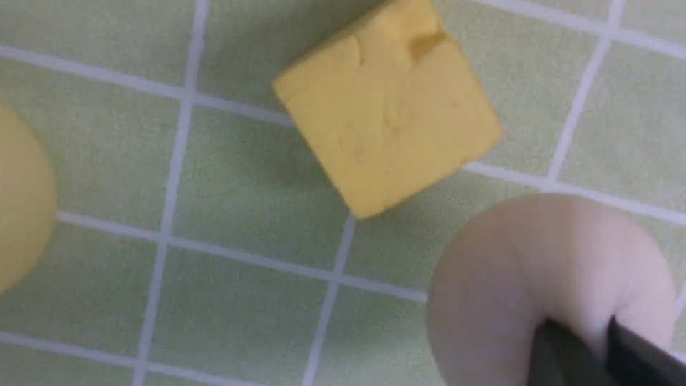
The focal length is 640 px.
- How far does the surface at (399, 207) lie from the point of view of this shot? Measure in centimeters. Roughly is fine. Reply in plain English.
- About 18 centimetres from the camera.
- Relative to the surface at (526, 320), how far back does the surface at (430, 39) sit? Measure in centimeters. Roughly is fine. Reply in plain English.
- Estimated 3 centimetres.
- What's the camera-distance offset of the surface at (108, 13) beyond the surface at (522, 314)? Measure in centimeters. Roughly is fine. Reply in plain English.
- I'd say 5 centimetres.
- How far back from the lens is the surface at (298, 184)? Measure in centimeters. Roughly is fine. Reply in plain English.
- Depth: 18 centimetres.
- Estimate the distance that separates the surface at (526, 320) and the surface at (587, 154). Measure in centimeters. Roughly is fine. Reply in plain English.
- Around 8 centimetres, point to point.
